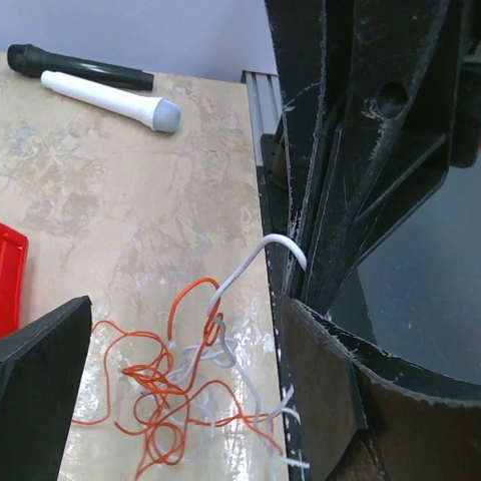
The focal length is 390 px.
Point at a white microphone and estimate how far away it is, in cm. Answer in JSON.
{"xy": [156, 112], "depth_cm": 56.8}
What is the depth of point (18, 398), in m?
0.089
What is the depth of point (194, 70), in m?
0.734
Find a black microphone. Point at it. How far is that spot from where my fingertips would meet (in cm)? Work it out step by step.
Where the fingertips would meet: at (185, 308), depth: about 14.8 cm
Black microphone: at (30, 60), depth: about 61.6 cm
Forward = object depth - fingertip depth = 61.6 - 14.8 = 46.8 cm
Right of the fingertips: about -27.3 cm
Down from the fingertips: about -31.6 cm
Distance = sqrt(forward^2 + right^2 + down^2) = sqrt(46.8^2 + (-27.3)^2 + (-31.6)^2) = 62.7 cm
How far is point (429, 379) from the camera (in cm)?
7.6
